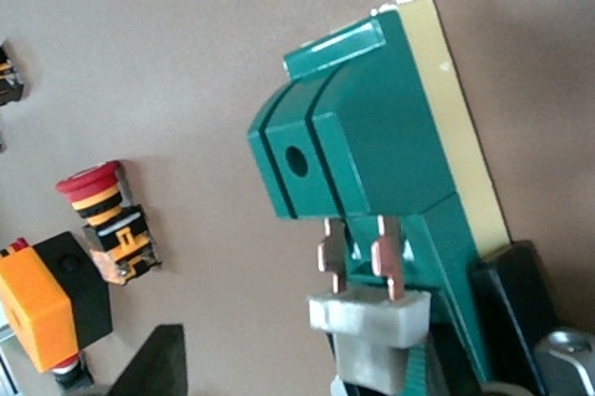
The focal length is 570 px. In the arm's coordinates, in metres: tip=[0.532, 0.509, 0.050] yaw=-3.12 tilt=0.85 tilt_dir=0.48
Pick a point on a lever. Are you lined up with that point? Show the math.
Lever: pixel (366, 333)
Spot straight below the gripper: (423, 270)
Error right in the picture: about 0.018 m (measured parallel to the ground, though from here the point appears left of the landing spot)
Error up in the picture: about 0.018 m (measured parallel to the ground, though from here the point appears below the landing spot)
Picture right, in the arm's axes = (cos(yaw), sin(yaw)) = (cos(-3.12), sin(-3.12)) = (-1.000, -0.022)
Picture up, in the arm's axes = (-sin(yaw), cos(yaw)) = (0.022, -1.000)
Move = error right * picture right + error up * picture up = 0.018 * (-1.000, -0.022) + 0.018 * (0.022, -1.000) = (-0.018, -0.018) m
Goal = tip + move = (0.532, 0.509) + (-0.018, -0.018) = (0.514, 0.491) m
Distance to move = sqrt((-0.018)^2 + (-0.018)^2) = 0.025 m
Lined up (within 0.02 m)? 0.025 >= 0.02, so no
